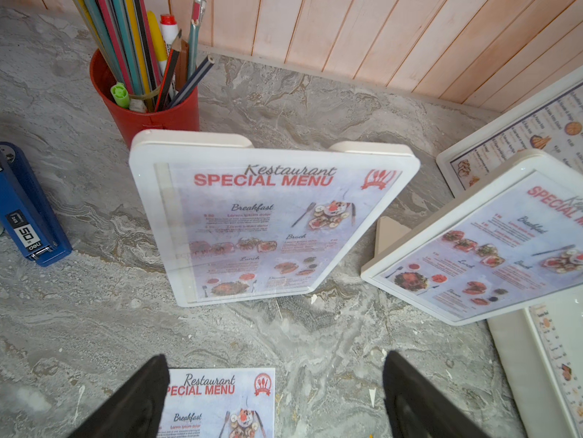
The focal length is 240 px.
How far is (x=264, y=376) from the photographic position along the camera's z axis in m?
0.28

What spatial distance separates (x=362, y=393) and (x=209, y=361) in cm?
19.1

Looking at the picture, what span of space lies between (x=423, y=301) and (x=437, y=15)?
1.378ft

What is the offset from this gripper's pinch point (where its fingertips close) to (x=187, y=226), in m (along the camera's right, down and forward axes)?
(-0.063, -0.048, 0.063)

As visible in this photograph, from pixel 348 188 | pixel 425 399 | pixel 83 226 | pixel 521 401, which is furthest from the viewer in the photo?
pixel 521 401

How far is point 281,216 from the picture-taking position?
17.1 cm

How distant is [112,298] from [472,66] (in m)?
0.69

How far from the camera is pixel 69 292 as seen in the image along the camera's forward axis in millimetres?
245

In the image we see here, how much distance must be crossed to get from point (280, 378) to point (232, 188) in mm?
239

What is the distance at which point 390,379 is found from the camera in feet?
0.29

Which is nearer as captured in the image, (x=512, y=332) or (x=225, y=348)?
(x=225, y=348)

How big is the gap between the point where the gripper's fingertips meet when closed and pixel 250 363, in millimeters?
215

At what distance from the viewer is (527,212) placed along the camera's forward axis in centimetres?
22.5

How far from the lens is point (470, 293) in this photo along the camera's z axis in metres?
0.31

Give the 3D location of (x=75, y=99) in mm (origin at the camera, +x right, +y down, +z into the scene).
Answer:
(-288, -149, 309)

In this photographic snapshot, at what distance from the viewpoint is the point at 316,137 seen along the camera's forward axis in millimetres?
408

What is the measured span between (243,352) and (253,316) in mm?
38

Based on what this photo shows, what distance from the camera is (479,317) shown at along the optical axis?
340 mm

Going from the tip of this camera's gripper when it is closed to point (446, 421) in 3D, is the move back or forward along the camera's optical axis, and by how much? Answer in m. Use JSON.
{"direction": "back", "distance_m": 0.031}

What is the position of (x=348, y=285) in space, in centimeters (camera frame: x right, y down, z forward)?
(7.7, 8.6, 34.4)

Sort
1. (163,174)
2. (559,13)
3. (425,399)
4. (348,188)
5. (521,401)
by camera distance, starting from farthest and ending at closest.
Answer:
(559,13)
(521,401)
(348,188)
(163,174)
(425,399)

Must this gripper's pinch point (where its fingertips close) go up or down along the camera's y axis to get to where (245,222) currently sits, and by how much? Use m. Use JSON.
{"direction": "up", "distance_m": 0.050}

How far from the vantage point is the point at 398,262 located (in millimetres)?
309

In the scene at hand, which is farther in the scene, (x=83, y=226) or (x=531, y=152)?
(x=83, y=226)

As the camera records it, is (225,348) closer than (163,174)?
No

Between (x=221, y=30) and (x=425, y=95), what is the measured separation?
43.3 cm

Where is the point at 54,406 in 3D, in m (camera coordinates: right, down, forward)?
(-0.227, 0.167, 0.215)
